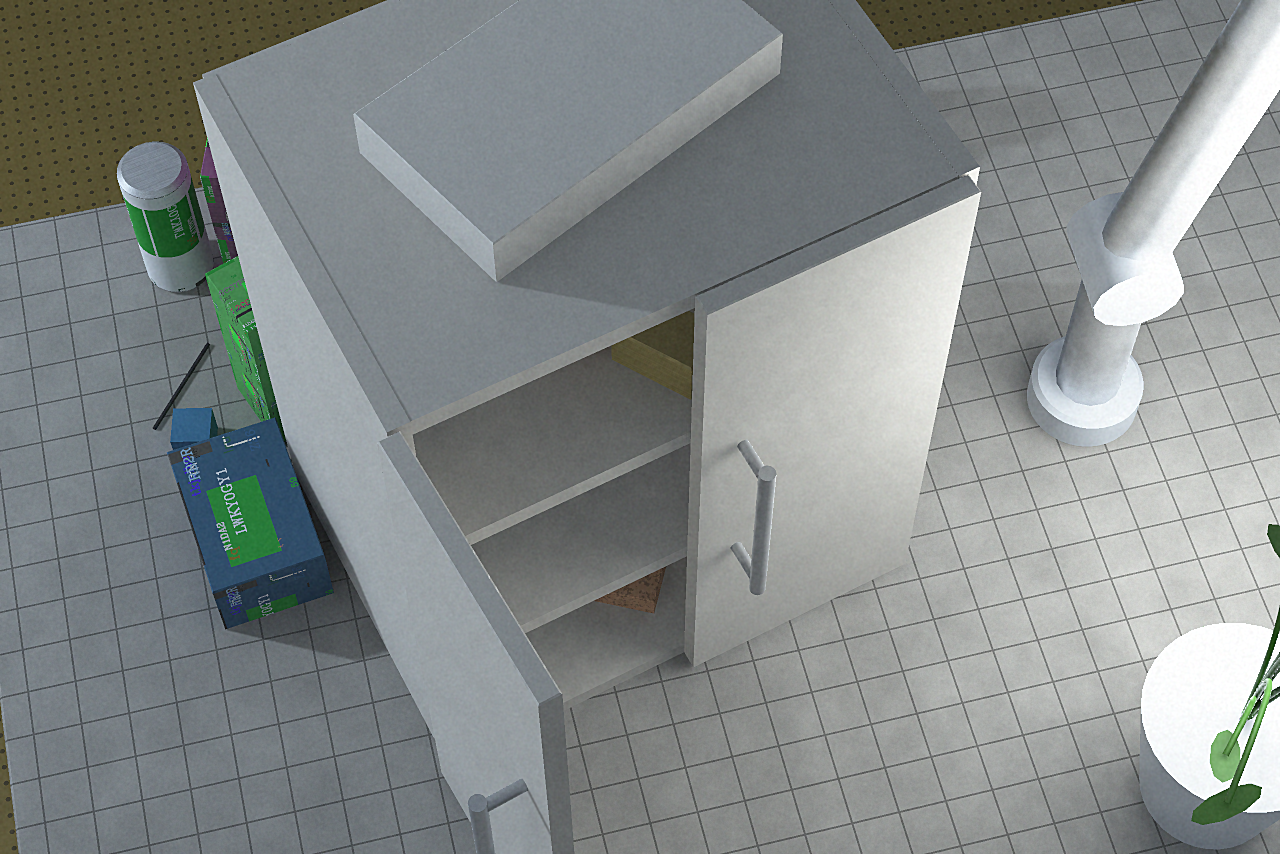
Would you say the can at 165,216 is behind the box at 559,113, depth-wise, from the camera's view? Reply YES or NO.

YES

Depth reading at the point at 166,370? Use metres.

1.86 m

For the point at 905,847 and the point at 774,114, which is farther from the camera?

the point at 905,847

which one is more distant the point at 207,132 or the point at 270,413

the point at 270,413

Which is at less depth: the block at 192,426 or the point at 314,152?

the point at 314,152

